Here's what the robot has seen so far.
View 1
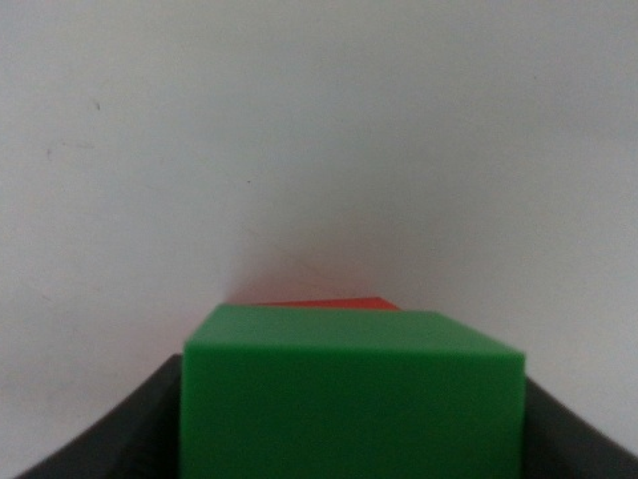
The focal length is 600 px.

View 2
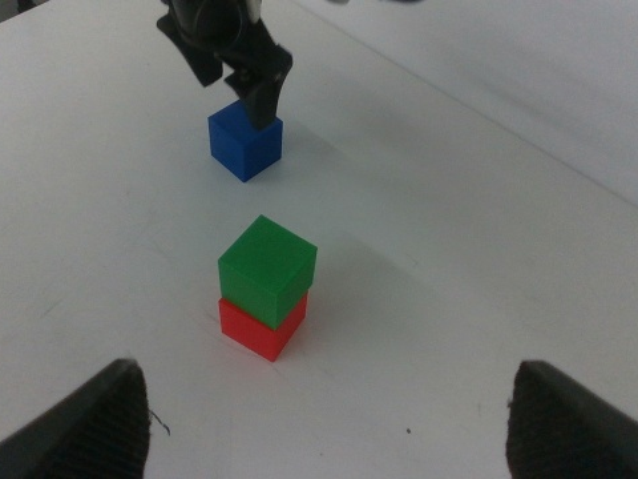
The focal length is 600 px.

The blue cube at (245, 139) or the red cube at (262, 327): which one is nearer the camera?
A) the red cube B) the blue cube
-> A) the red cube
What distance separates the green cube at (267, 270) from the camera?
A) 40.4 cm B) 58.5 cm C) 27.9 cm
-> A) 40.4 cm
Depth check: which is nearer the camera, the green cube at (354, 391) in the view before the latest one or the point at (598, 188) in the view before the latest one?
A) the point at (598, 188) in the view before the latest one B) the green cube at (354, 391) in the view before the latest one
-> B) the green cube at (354, 391) in the view before the latest one
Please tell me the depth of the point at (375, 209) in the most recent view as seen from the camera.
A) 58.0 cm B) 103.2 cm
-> A) 58.0 cm
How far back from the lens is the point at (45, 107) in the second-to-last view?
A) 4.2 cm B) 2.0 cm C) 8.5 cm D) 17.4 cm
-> D) 17.4 cm
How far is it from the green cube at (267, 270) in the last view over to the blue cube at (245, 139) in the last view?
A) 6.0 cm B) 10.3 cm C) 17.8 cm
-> C) 17.8 cm
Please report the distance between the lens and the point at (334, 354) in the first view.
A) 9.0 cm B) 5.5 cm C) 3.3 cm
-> A) 9.0 cm
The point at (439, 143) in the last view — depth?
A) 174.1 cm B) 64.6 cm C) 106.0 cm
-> B) 64.6 cm
